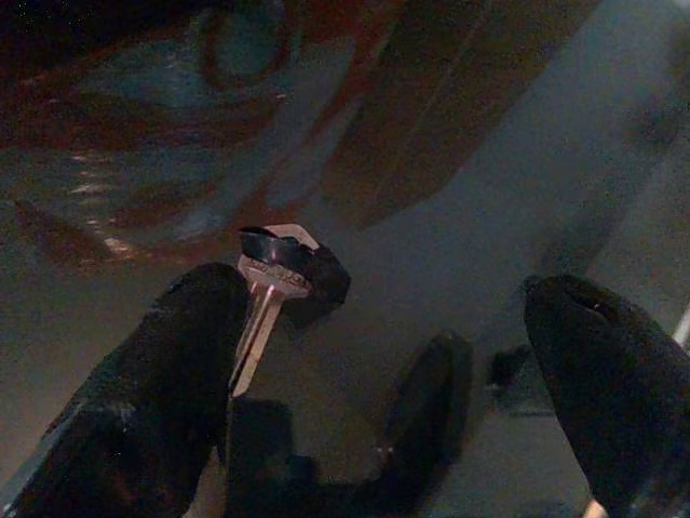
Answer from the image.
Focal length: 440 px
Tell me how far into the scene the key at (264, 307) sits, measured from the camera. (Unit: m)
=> It's roughly 0.100 m from the lens.
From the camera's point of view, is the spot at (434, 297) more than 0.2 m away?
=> no
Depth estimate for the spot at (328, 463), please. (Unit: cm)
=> Around 11.6 cm.
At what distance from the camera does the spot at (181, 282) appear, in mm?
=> It's 91 mm away.
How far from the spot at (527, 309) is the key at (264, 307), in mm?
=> approx 60 mm
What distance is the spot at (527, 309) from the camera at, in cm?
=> Roughly 10.0 cm from the viewpoint.
